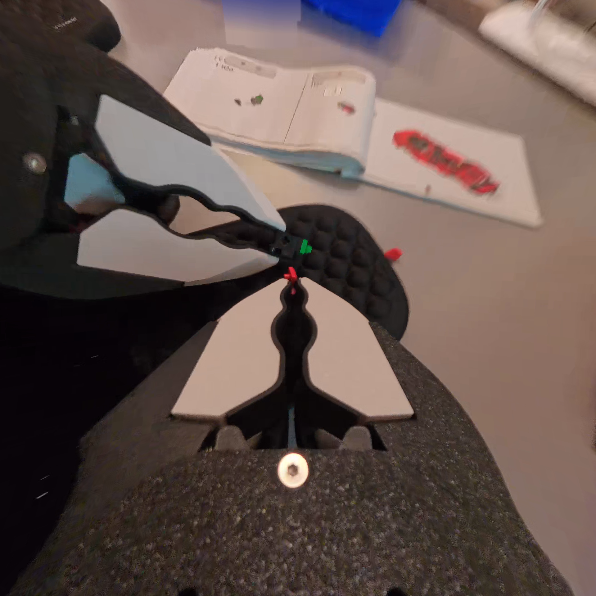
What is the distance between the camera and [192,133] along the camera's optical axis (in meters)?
0.110

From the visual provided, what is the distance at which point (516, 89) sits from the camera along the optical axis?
12.98 inches

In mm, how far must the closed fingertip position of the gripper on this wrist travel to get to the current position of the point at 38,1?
364

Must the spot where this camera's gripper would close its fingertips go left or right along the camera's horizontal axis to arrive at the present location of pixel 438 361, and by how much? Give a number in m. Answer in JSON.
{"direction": "right", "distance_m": 0.099}

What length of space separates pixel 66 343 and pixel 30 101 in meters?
0.111

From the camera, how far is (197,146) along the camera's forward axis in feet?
0.366

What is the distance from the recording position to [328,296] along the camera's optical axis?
0.111 m

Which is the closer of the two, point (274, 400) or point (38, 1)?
point (274, 400)

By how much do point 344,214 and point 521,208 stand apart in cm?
19.1

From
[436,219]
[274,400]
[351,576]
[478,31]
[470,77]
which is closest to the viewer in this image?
[351,576]

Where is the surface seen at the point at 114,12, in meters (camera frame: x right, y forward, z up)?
(-0.201, 0.274, 0.313)

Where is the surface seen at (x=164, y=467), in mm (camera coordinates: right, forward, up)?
(-27, 50, -34)

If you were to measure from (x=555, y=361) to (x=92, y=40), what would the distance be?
47.9cm

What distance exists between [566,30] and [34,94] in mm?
724

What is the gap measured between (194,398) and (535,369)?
23.0 cm

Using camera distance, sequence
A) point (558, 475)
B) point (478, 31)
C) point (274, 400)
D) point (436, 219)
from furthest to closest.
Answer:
point (478, 31), point (436, 219), point (558, 475), point (274, 400)

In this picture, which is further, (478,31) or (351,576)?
(478,31)

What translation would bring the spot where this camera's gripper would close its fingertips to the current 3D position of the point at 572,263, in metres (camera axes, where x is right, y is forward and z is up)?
(0.249, 0.081, 0.023)

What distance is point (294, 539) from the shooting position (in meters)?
0.041

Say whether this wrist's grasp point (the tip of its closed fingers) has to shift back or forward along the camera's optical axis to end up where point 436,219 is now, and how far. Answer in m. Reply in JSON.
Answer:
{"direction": "forward", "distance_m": 0.078}

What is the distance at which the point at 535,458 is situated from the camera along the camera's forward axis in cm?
15.7

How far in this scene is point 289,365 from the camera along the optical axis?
13.9 cm

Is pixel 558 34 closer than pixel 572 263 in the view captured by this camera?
No

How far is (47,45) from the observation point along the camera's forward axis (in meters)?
0.085

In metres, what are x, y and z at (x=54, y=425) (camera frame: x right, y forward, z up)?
(-0.118, 0.121, -0.061)

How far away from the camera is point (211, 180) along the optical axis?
0.117 metres

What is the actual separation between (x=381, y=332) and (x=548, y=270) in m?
0.231
